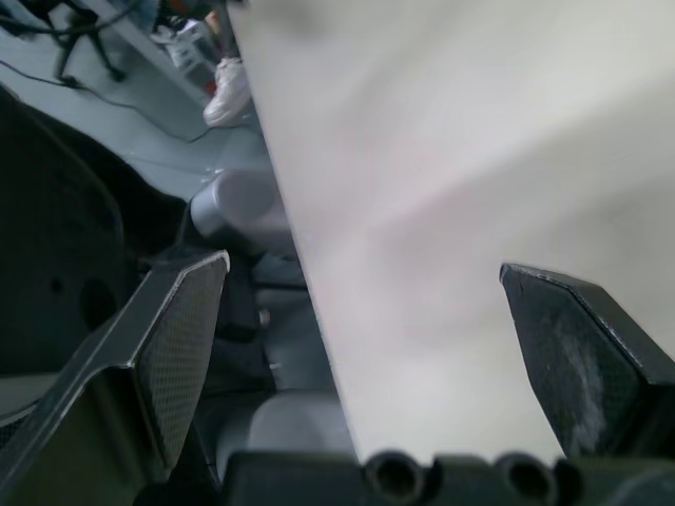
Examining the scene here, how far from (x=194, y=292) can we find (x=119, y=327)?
0.02 m

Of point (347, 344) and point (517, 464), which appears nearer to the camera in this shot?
point (517, 464)

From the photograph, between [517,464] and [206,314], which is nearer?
[517,464]

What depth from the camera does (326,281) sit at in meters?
0.22

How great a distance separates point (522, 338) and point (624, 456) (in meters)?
0.03

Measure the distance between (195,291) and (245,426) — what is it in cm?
24.5

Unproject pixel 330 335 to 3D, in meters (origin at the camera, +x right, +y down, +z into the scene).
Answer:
(-0.003, 0.040, 0.207)

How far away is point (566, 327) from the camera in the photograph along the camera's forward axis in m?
0.08

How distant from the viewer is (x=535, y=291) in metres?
0.09

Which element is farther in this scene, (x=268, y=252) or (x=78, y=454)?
(x=268, y=252)

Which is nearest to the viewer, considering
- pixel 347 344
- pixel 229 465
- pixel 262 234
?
pixel 229 465

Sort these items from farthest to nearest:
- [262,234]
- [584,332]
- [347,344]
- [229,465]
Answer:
[262,234] > [347,344] > [584,332] > [229,465]

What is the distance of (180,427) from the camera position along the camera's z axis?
7.3 centimetres

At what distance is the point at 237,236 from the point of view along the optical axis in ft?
1.34

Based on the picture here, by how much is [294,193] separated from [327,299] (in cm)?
7.2

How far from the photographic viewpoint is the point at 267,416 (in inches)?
11.79

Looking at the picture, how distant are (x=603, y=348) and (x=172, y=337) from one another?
0.236ft

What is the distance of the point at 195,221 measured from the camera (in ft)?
1.37

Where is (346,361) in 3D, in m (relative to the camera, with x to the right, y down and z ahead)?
(0.005, 0.050, 0.197)

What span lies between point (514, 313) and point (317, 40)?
238mm

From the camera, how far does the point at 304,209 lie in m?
0.24

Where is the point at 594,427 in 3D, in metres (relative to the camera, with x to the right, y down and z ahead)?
(0.043, 0.029, 0.068)

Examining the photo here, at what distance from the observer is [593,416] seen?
6.8cm
